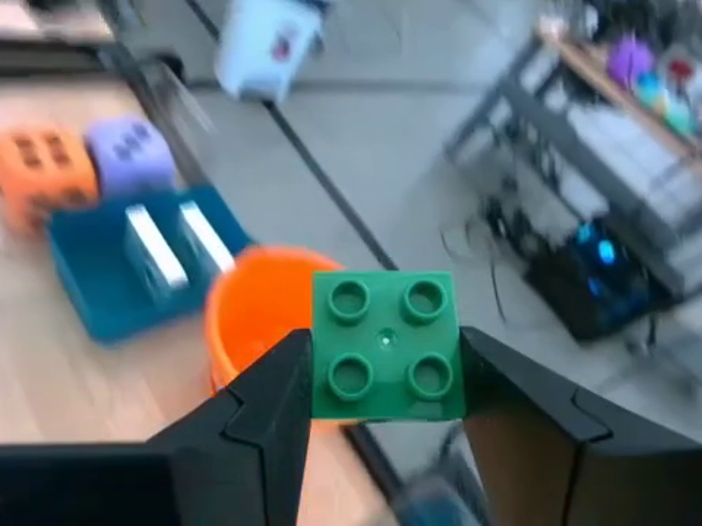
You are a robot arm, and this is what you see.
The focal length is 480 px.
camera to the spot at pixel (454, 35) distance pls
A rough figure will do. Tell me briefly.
Approximately 4.2 m.
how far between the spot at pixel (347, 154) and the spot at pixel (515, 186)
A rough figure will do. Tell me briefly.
About 1.2 m, straight-line.
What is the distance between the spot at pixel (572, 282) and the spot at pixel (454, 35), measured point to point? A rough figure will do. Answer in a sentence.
It's about 2.8 m.
